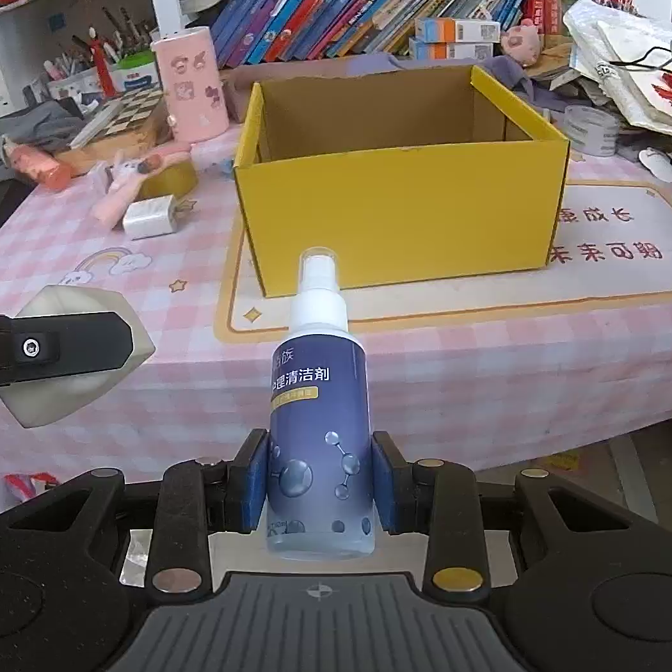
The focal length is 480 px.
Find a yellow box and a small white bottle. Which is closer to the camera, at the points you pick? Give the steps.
Yellow box: pixel (422, 174), depth ≈ 29.7 cm
Small white bottle: pixel (319, 457), depth ≈ 11.7 cm
Depths: 11.7 < 29.7
Closer to the camera: small white bottle
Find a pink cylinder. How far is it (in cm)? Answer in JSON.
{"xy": [188, 67], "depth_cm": 54.4}
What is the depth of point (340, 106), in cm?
45.8
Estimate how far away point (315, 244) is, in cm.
33.5
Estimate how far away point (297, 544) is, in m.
0.109
